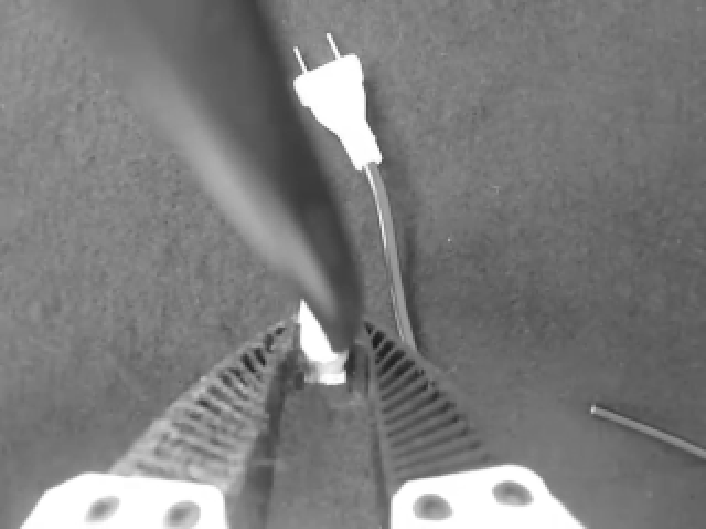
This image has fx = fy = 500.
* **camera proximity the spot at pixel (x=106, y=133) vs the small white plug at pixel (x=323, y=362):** The small white plug at pixel (x=323, y=362)
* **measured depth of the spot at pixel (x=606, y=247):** 17 centimetres
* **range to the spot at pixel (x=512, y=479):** 8 centimetres
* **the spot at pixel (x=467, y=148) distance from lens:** 17 centimetres
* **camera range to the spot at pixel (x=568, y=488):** 17 centimetres
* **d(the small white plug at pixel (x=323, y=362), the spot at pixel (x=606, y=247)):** 11 centimetres
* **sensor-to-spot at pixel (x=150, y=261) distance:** 18 centimetres
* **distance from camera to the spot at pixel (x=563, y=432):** 17 centimetres
